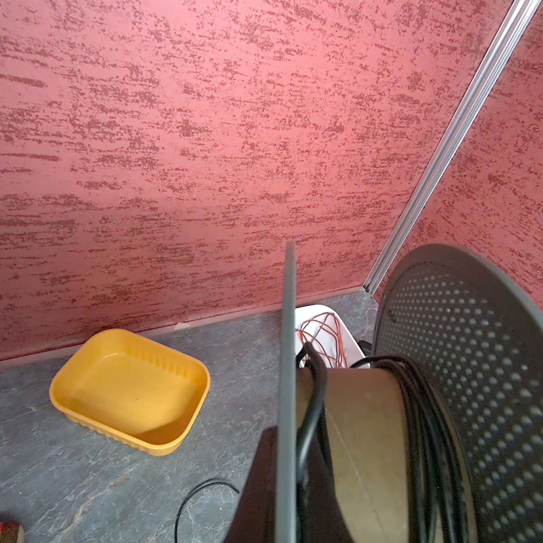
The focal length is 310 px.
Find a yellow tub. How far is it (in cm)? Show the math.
Location: (128, 387)
Opposite edges: (67, 361), (196, 416)
Span in the image = sqrt((196 - 67)**2 + (416 - 361)**2) = 140 px
Physical span ~ 24.7 cm
Depth = focal length * physical span / span in the image = 310 * 24.7 / 140 = 54.7 cm
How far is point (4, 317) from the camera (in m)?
0.536
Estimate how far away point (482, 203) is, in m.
0.731
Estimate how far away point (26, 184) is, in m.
0.422
